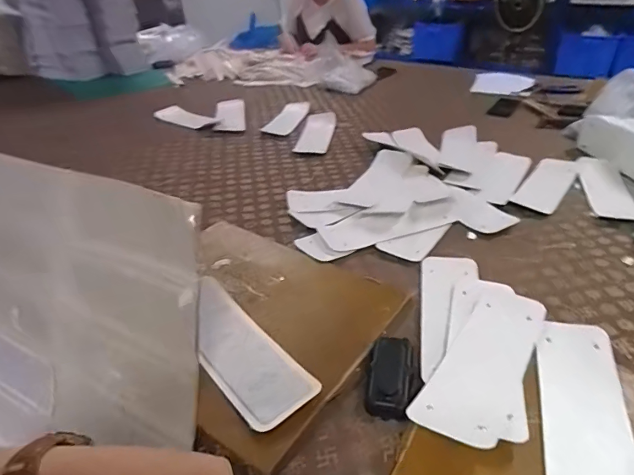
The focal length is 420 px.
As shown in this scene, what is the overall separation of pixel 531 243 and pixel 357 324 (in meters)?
0.37

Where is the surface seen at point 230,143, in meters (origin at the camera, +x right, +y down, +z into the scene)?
(-0.245, -0.272, 1.245)

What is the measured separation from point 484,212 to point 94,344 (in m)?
0.68

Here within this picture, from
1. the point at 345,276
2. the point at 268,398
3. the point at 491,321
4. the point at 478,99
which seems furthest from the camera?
the point at 478,99

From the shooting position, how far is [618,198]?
2.763ft

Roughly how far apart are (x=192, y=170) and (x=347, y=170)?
1.244ft

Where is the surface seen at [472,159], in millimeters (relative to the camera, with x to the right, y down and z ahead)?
(399, -201, 1057)

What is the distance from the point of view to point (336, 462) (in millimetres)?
424

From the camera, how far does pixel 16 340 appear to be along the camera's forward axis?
63.5 centimetres

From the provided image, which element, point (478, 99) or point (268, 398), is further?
point (478, 99)

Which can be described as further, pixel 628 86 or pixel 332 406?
pixel 628 86

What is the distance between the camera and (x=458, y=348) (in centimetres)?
50.9

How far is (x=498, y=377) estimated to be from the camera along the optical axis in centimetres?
46.6

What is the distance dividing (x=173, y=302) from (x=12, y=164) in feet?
1.04

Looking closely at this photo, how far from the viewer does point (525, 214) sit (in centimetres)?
80.1

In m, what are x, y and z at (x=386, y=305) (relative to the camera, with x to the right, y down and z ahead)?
(0.100, 0.098, 0.604)

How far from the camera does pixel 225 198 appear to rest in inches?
36.71

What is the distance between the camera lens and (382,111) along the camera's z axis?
54.11 inches

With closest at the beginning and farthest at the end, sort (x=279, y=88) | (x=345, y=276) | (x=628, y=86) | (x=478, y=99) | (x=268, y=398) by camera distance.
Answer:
1. (x=268, y=398)
2. (x=345, y=276)
3. (x=628, y=86)
4. (x=478, y=99)
5. (x=279, y=88)

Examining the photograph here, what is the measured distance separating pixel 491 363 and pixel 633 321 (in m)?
0.25

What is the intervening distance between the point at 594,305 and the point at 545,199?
1.055 ft

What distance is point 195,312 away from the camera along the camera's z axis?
43.6 cm

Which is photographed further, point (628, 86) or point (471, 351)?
point (628, 86)
